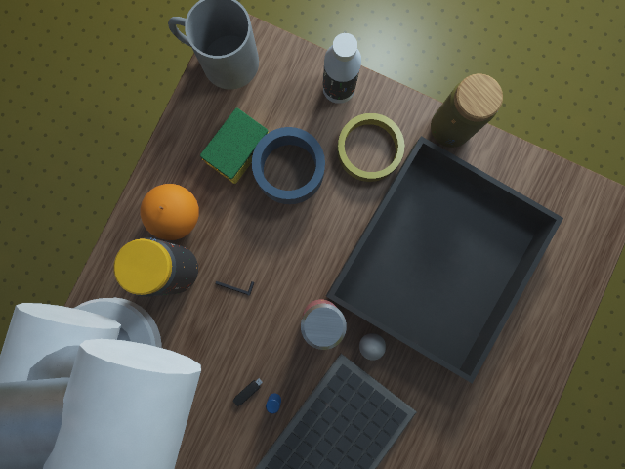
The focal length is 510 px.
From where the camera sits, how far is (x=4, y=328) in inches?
51.74

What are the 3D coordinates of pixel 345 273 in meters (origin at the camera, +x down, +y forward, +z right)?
(0.051, 0.678, 0.043)

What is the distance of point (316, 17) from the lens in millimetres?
1393

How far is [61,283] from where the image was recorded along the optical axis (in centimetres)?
132.5

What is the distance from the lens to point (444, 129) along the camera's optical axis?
69.0 centimetres

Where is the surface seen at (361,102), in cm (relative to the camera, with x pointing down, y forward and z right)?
(-19.4, 75.1, 7.2)

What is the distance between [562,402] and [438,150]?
93.8 cm

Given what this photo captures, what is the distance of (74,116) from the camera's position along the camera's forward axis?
1365 millimetres

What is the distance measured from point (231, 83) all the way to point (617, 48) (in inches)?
46.67

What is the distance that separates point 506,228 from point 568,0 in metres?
1.011

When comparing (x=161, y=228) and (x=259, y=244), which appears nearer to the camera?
(x=161, y=228)

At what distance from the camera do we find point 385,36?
4.556 feet

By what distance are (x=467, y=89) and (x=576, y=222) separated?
0.276 meters

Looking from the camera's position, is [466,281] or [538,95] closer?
[466,281]

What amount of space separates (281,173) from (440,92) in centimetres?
80.0

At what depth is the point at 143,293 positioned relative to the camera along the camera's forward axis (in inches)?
22.83

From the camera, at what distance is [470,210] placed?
73.5 cm

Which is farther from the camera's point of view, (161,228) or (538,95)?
(538,95)

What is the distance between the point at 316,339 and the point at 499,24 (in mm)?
1174

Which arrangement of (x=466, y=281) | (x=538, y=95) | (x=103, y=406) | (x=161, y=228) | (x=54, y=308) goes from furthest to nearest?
(x=538, y=95)
(x=466, y=281)
(x=161, y=228)
(x=54, y=308)
(x=103, y=406)

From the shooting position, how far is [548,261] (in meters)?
0.732

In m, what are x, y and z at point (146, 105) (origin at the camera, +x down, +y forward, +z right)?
(-0.346, 1.369, -0.442)

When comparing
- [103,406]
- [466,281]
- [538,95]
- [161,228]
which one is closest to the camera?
[103,406]
